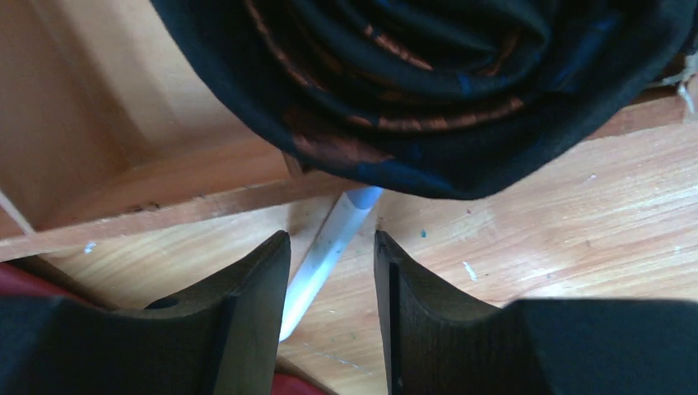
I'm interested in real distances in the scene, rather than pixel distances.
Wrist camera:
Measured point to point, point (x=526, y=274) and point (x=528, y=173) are 11.3 cm apart.
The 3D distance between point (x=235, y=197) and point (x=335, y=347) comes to 13.0 cm.
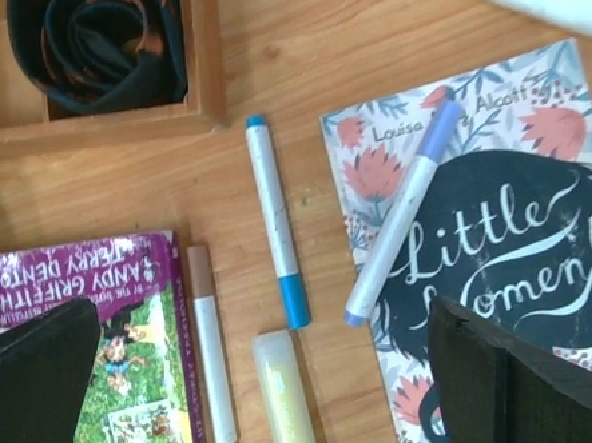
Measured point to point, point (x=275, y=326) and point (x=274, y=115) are 12.2 cm apart.
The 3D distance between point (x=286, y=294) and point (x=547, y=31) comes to 19.9 cm.
